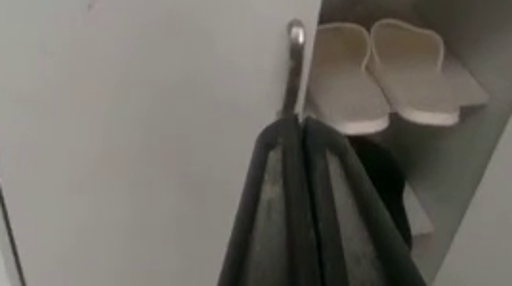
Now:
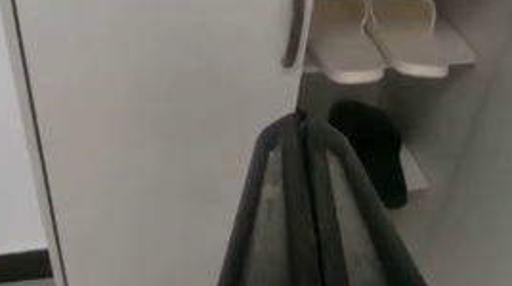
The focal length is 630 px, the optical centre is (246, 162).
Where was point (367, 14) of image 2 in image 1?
[369, 53]
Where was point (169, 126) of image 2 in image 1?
[150, 188]
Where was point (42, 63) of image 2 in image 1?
[3, 127]
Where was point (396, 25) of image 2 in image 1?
[401, 64]
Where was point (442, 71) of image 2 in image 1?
[452, 118]
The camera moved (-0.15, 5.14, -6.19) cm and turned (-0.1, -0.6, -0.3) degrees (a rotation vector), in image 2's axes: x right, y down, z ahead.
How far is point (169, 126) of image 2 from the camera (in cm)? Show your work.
In image 1: (150, 188)
Lens distortion: small
Corrected for the turn = (150, 188) rotated by (0.1, 0.6, 0.3) degrees = (157, 186)
Shift in y = 186 - 126 = 60 px
Pixels from centre = 186 - 162 = 24 px
Depth = (focal length × move down - pixels from centre × move ahead) / shift = (630 × 5.14 - 24 × (-6.19)) / 60 = (3238.2 - (-148.56)) / 60 = 3386.76 / 60 = 56.4 cm
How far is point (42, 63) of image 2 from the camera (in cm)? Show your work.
In image 1: (3, 127)
Lens distortion: small
Corrected for the turn = (3, 127) rotated by (0.1, 0.6, 0.3) degrees = (11, 125)
Shift in y = 125 - 63 = 62 px
Pixels from centre = 125 - 162 = -37 px
Depth = (focal length × move down - pixels from centre × move ahead) / shift = (630 × 5.14 - (-37) × (-6.19)) / 62 = (3238.2 - 229.03) / 62 = 3009.17 / 62 = 48.5 cm
